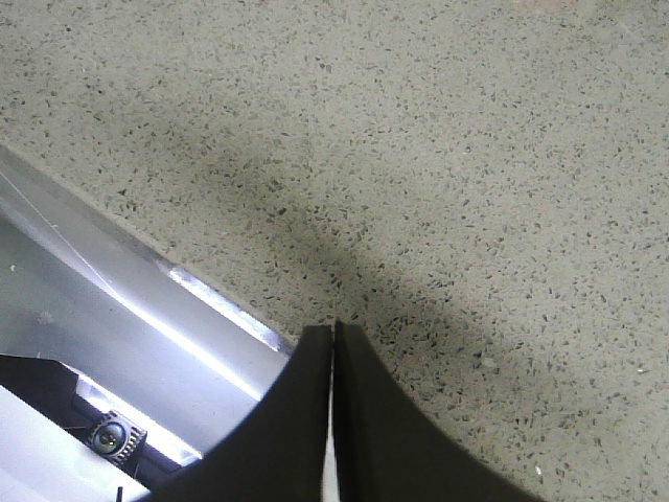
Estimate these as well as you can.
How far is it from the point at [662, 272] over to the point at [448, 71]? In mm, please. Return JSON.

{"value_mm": 134}

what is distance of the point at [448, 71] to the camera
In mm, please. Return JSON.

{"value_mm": 260}

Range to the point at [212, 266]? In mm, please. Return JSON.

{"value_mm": 204}

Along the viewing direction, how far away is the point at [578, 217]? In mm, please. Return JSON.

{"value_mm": 233}

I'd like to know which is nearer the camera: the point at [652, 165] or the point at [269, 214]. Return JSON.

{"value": "point at [269, 214]"}

